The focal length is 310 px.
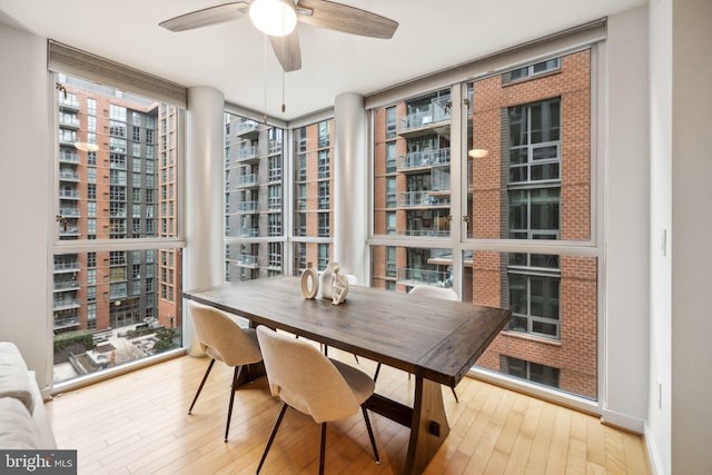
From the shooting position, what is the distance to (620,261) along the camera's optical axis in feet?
6.72

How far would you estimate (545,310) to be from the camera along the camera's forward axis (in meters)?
2.47

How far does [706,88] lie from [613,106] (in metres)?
0.79

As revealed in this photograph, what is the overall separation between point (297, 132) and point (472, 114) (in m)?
2.40

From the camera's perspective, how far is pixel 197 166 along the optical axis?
3.14 metres

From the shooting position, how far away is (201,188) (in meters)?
3.14

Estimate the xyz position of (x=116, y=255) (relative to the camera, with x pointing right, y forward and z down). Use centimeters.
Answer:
(-215, 280, 16)

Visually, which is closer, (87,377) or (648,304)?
(648,304)

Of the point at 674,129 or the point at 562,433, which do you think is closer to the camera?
the point at 674,129

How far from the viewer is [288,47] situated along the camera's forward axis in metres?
1.86

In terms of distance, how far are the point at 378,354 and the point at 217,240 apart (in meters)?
2.51

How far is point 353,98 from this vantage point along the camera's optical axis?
3334 millimetres

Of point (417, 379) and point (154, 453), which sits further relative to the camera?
point (154, 453)

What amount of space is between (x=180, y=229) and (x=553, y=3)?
11.8 ft

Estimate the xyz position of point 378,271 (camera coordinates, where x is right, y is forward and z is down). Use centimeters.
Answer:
(26, 352, 39)

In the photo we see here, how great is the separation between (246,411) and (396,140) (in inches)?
110

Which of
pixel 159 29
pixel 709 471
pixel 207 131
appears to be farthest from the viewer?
pixel 207 131

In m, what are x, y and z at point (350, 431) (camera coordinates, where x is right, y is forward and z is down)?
(-0.03, 2.01, 1.25)

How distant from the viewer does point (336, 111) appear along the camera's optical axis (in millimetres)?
3418

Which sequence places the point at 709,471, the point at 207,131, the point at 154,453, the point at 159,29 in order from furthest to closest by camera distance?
the point at 207,131 → the point at 159,29 → the point at 154,453 → the point at 709,471

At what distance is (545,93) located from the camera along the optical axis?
246 centimetres

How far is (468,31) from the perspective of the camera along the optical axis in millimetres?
2254

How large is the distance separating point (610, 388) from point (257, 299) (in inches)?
97.2
